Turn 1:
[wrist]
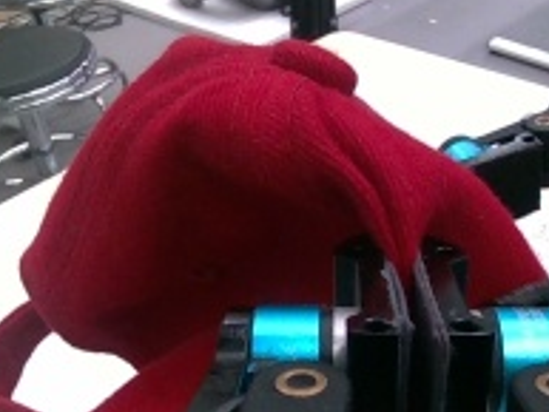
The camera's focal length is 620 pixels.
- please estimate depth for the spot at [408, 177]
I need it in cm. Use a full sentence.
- The z-distance from the camera to the spot at [408, 177] is 10.2 centimetres.
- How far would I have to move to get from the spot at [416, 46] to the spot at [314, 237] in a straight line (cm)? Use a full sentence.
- A straight line from the spot at [416, 46] to the spot at [314, 237] would be 226.6 centimetres long.
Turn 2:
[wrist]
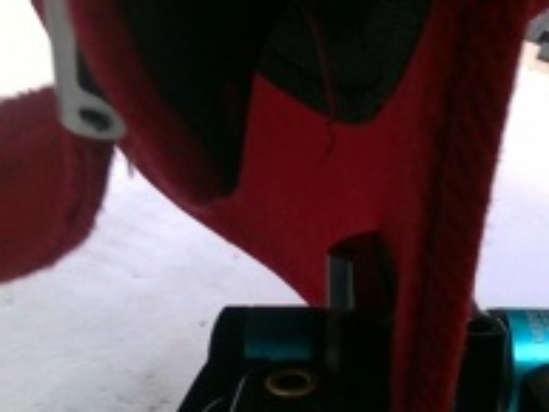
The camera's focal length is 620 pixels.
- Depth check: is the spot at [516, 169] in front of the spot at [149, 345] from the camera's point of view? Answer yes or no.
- no
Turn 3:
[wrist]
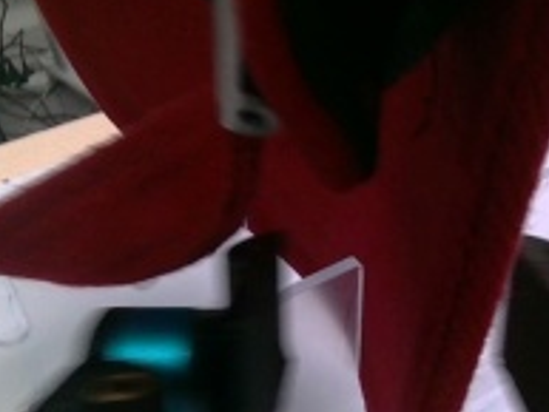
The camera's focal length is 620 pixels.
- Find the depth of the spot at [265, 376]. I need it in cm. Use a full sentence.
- The camera is separated from the spot at [265, 376] by 8.4 centimetres.
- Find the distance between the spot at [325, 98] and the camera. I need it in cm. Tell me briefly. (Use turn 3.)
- The spot at [325, 98] is at a depth of 6.6 centimetres.
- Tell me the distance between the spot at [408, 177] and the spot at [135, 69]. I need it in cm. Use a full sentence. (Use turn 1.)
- The spot at [135, 69] lies at a distance from the spot at [408, 177] of about 221.0 centimetres.
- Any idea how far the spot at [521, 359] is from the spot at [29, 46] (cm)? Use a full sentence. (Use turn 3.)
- Measured point to point, the spot at [521, 359] and the spot at [29, 46] are 214.2 centimetres apart.
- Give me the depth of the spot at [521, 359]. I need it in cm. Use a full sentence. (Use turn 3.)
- In camera coordinates, the spot at [521, 359] has a depth of 9.1 centimetres.
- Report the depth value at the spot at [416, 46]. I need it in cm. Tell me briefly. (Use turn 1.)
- The camera depth at the spot at [416, 46] is 225.0 centimetres.
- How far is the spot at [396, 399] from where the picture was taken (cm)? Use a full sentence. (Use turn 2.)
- Relative to the camera, the spot at [396, 399] sits at a depth of 7.7 centimetres.
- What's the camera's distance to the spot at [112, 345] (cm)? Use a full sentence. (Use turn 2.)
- The distance from the camera to the spot at [112, 345] is 23.8 centimetres.
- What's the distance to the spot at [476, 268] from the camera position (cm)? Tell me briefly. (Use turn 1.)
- The depth of the spot at [476, 268] is 12.2 centimetres.
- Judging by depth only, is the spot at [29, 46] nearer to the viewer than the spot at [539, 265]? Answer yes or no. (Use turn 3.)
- no
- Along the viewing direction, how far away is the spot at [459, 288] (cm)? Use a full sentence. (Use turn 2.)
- Measured from the camera, the spot at [459, 288] is 6.8 centimetres away.
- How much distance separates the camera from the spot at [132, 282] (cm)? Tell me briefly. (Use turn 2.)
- The camera depth at the spot at [132, 282] is 26.4 centimetres.
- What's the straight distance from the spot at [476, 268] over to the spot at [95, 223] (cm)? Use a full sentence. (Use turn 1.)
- The 3D distance between the spot at [476, 268] and the spot at [95, 223] comes to 8.3 centimetres.
